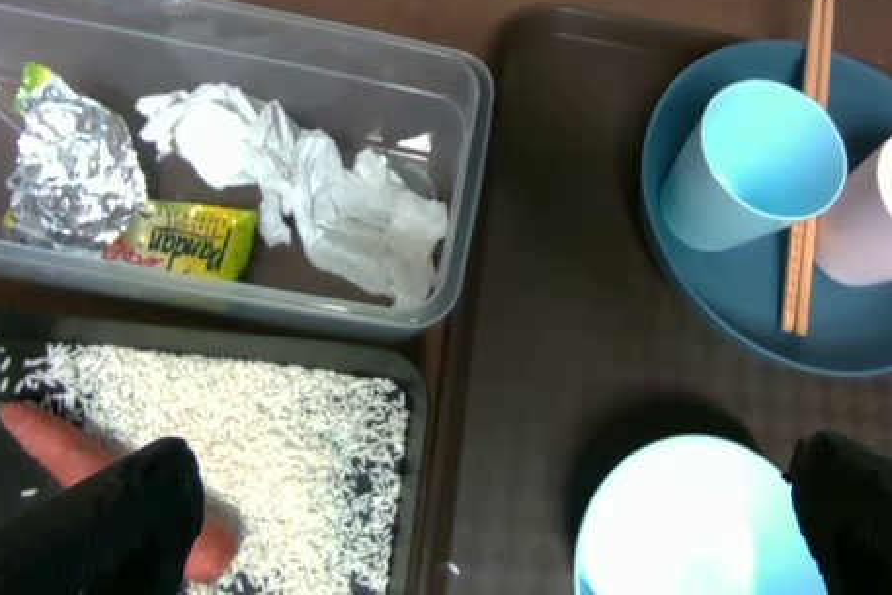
- For the shortest reach from an image edge to the light blue cup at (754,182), should the arm enter from the right or left edge?
= right
- Would a small move of the gripper to the camera's right take it farther from the light blue cup?
= no
